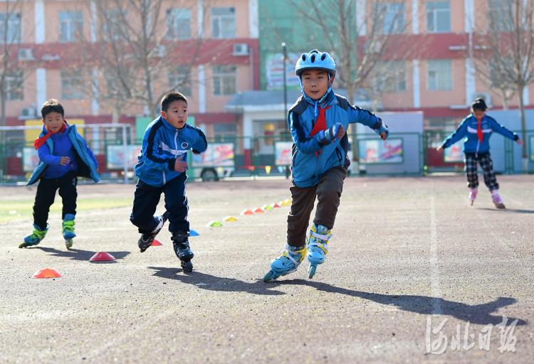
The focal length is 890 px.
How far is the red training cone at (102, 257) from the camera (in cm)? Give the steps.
Endpoints: (89, 259), (115, 259)
Physical span ≈ 26.7 cm
Span in the image = 115 - 89 = 26 px
Depth = focal length · physical span / span in the image = 890 · 26.7 / 26 = 914.0 cm
